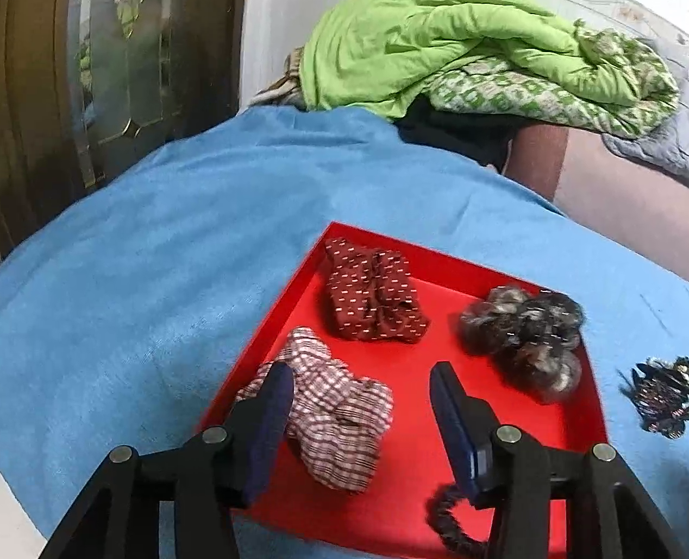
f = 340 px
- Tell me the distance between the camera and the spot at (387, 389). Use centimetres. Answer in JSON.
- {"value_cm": 18.0}
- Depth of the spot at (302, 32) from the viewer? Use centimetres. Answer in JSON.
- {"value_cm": 84.4}
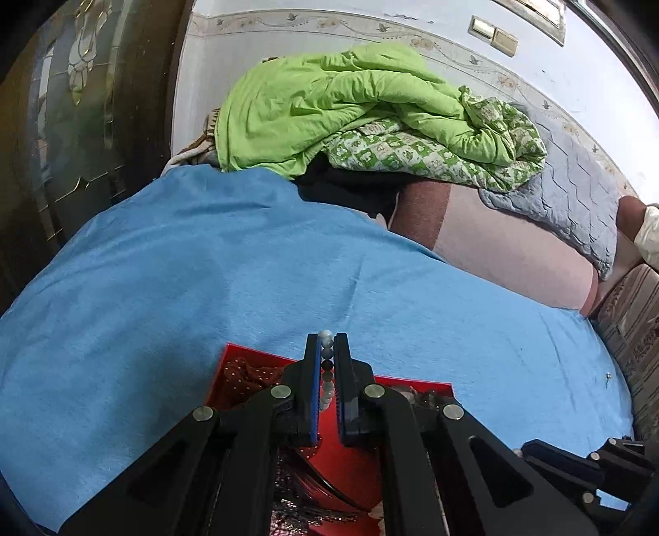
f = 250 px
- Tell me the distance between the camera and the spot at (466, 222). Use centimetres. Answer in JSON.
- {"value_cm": 50.9}
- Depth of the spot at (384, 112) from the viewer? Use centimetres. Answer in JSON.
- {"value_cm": 51.1}
